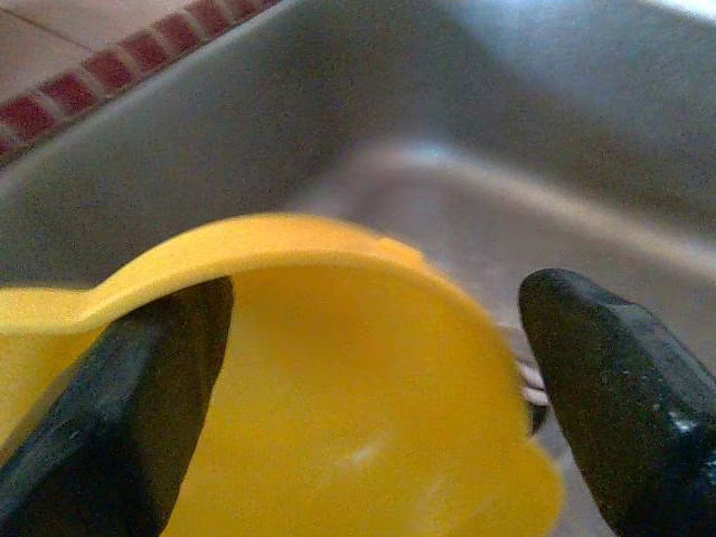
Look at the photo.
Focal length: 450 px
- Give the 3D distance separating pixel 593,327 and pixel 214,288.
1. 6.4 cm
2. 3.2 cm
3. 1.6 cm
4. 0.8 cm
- 1
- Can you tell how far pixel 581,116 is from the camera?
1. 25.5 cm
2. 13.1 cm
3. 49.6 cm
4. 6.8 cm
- 1
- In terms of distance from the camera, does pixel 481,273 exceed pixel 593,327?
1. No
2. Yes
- 2
